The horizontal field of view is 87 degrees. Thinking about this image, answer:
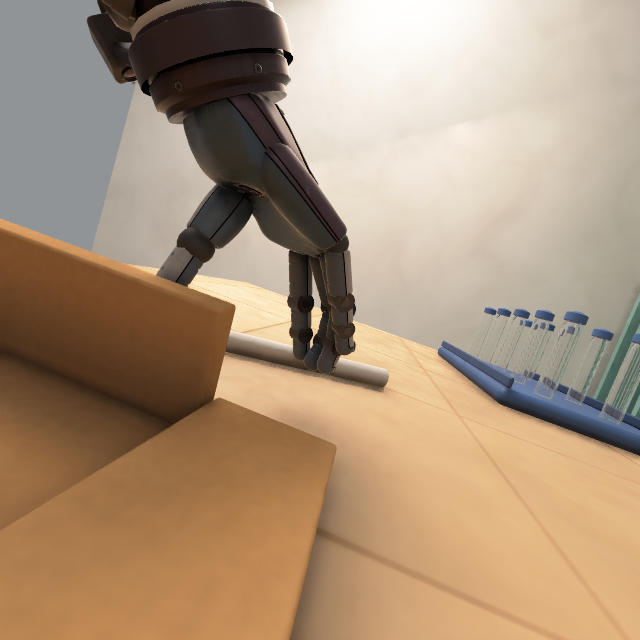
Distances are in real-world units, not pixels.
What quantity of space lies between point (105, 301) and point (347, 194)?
180.6cm

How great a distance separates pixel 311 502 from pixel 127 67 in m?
0.229

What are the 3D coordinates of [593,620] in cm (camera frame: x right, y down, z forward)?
(9.8, 10.8, 12.1)

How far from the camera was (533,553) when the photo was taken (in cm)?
14.9

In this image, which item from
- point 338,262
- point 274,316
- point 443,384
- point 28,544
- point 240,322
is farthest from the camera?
point 274,316

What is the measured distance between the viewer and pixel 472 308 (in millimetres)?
1736

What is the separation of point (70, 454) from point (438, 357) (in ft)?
2.898

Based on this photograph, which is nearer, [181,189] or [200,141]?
[200,141]

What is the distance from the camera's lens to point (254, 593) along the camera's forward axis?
70mm

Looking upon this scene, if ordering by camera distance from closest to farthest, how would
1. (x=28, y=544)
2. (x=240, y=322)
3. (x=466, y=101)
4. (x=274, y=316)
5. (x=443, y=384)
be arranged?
1. (x=28, y=544)
2. (x=240, y=322)
3. (x=443, y=384)
4. (x=274, y=316)
5. (x=466, y=101)

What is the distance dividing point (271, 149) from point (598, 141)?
214.2 centimetres

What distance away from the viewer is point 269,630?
0.208ft

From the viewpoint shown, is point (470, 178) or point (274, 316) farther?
point (470, 178)

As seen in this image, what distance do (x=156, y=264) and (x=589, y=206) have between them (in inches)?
90.98

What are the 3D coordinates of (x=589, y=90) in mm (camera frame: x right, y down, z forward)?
(1282, -1092, 1603)

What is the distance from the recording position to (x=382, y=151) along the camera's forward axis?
69.45 inches

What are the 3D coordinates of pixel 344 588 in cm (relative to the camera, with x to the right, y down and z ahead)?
(0.7, 7.9, 9.9)

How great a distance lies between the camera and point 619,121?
5.219ft

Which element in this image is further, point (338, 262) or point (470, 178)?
point (470, 178)

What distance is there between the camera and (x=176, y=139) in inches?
76.24

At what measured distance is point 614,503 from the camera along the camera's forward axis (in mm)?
248

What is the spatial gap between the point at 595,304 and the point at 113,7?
6.843 feet

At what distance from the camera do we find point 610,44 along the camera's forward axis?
62.22 inches
